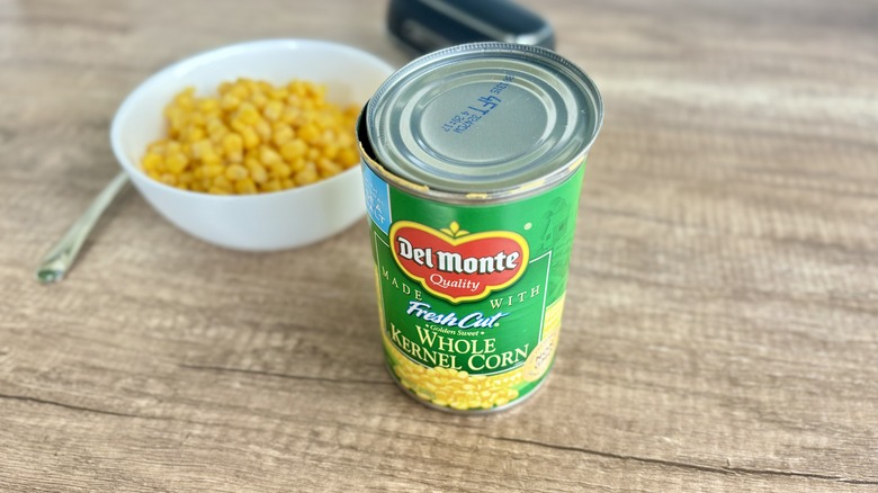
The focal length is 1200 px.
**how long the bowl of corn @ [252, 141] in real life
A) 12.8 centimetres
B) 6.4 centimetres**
A) 12.8 centimetres

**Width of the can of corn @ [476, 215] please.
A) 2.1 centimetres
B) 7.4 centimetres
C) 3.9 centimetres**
B) 7.4 centimetres

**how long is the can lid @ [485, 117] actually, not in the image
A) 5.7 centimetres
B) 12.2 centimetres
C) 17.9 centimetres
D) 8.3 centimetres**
D) 8.3 centimetres

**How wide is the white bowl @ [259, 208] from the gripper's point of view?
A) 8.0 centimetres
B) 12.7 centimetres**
B) 12.7 centimetres

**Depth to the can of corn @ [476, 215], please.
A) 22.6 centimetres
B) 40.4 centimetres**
B) 40.4 centimetres

